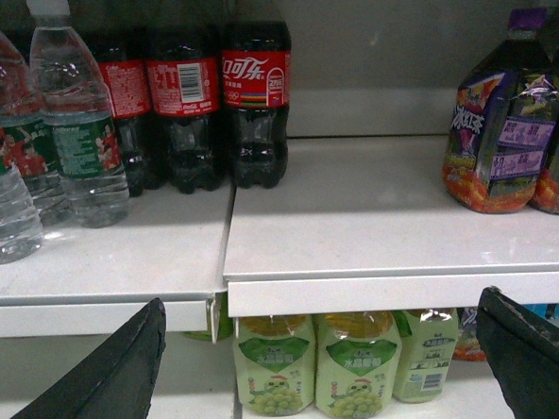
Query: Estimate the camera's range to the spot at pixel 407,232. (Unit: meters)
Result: 0.365 meters.
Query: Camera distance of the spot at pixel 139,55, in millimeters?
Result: Somewhere near 410 millimeters.
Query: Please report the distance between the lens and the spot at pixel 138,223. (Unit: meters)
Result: 0.400 meters from the camera.
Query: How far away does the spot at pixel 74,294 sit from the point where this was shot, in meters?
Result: 0.309 meters from the camera.
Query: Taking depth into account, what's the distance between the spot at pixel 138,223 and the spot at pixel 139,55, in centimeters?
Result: It's about 18.1 centimeters.
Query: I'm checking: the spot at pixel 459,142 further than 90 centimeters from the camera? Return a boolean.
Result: false
